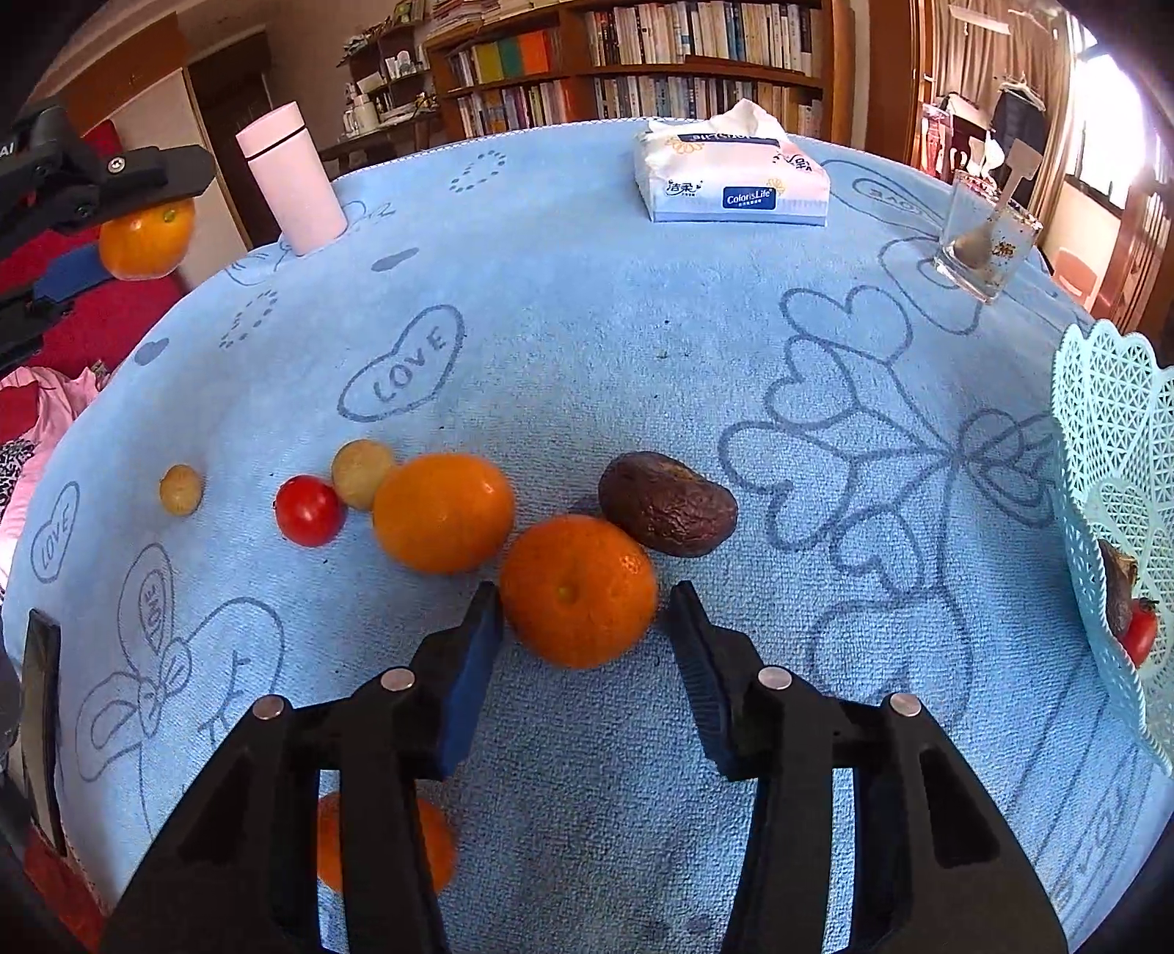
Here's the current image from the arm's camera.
From the camera's view, the space between the tomato located at (307, 508) and the dark fruit located at (674, 511) lies on which side of the tomato located at (307, 508), right or left? Answer in JSON.
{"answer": "right"}

If the image were wrongly displayed as its mirror image, which way would one look from the orange located at (577, 581) to find the tomato located at (307, 508), left or right? Answer in JSON.
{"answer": "right"}

